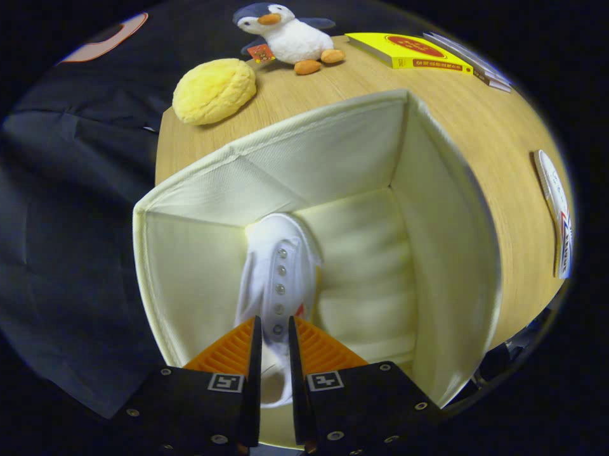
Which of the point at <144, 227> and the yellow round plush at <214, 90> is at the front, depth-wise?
the point at <144, 227>
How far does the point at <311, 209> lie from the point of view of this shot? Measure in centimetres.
22.2 centimetres
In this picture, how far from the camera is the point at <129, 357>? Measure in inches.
13.3 inches
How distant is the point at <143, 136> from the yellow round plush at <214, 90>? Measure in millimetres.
578 millimetres
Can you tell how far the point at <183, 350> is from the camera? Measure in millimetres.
104 millimetres
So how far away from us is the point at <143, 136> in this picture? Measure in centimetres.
53.2 centimetres
